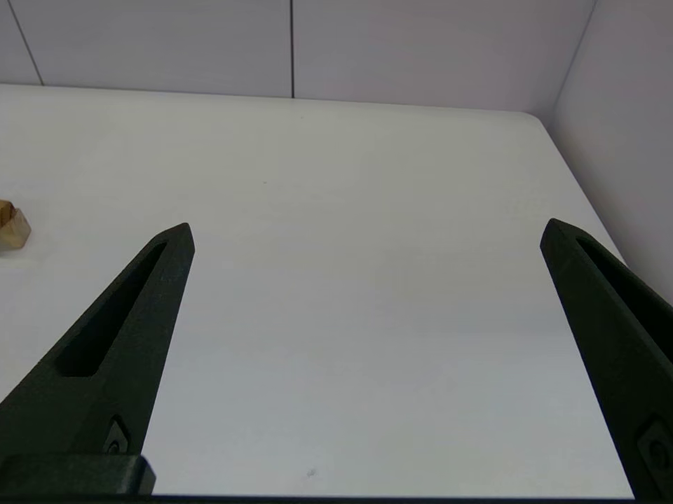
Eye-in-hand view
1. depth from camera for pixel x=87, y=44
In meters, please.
0.597 m
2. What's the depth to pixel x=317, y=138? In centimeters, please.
58.9 cm
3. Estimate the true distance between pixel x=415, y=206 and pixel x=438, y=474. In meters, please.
0.279 m
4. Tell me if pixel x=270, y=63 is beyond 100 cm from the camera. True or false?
False
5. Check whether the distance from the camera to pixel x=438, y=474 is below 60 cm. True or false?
True
